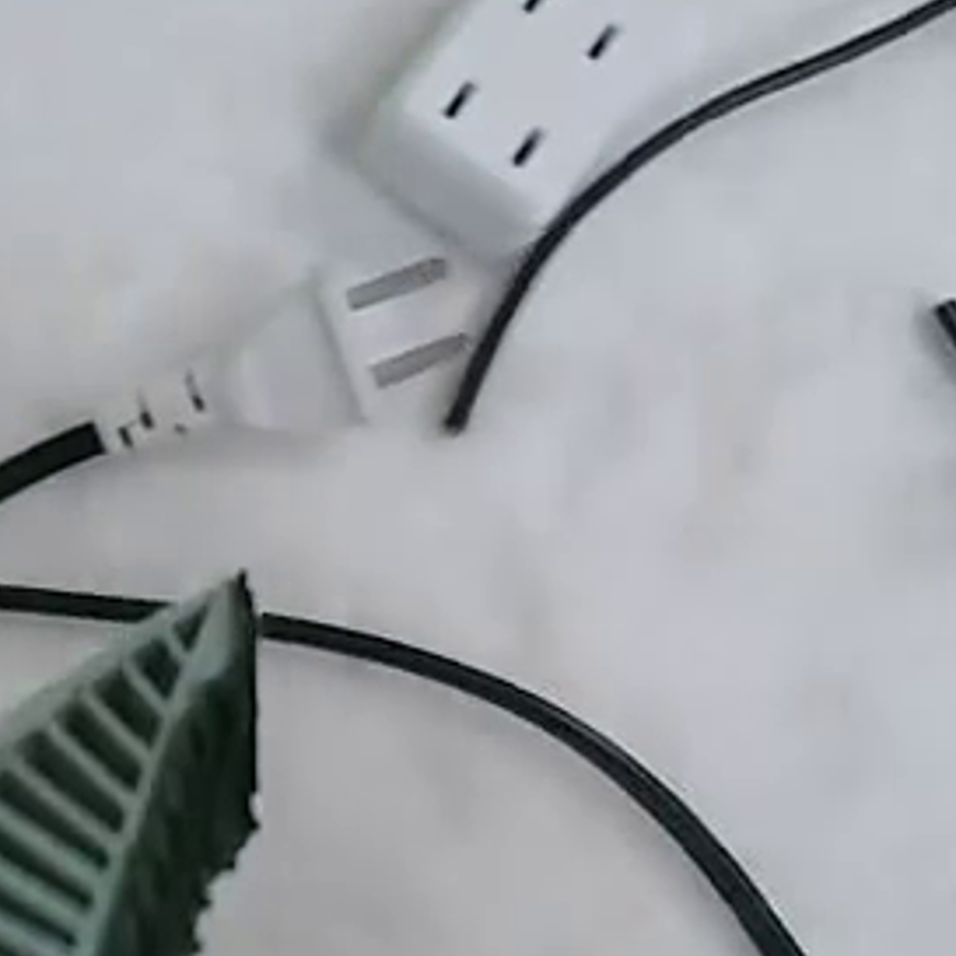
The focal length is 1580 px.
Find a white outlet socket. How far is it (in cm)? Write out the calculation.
Position in the image: (520, 82)
Opposite edges: (458, 11), (605, 145)
Size in pixels = sqrt((605 - 458)^2 + (145 - 11)^2) = 199 px
Physical size: about 3.1 cm
Distance from the camera = focal length * physical size / size in pixels = 1580 * 3.1 / 199 = 24.6 cm
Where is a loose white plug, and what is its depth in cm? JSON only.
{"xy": [358, 348], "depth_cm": 23.2}
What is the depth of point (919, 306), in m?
0.250
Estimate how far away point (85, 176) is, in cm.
23.7
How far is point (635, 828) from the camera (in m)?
0.222
